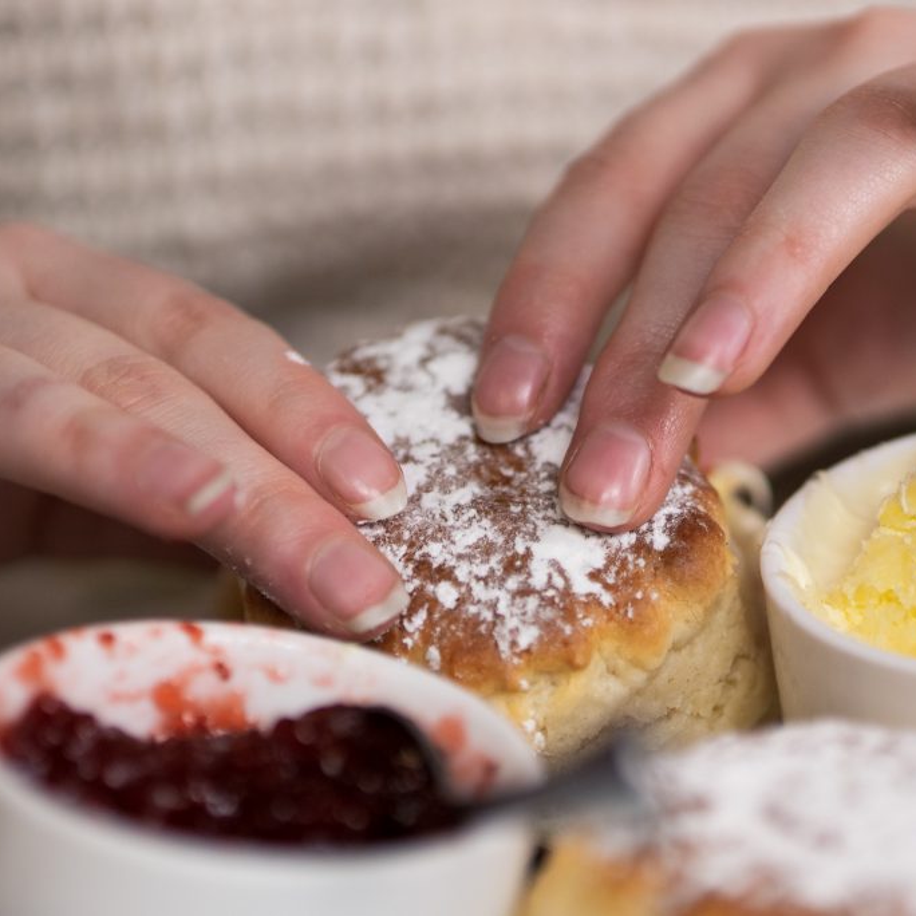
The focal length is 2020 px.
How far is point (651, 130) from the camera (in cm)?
34.4
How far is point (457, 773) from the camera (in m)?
0.219
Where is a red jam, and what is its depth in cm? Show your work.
Location: (245, 777)
Edge pixels: (2, 751), (442, 793)
Apparent span = sqrt((442 - 2)**2 + (793 - 751)**2) = 442 px
True span ~ 4.6 cm
Depth = focal length * true span / apparent span = 2020 * 4.6 / 442 = 21.0 cm
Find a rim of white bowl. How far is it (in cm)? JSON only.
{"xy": [194, 841], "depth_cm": 20.3}
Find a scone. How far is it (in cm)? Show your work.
Location: (549, 571)
Edge pixels: (331, 378), (738, 727)
Apparent span = sqrt((738 - 331)**2 + (727 - 378)**2) = 536 px
True span ~ 7.1 cm
Depth = focal length * true span / apparent span = 2020 * 7.1 / 536 = 26.8 cm
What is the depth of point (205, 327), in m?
0.315
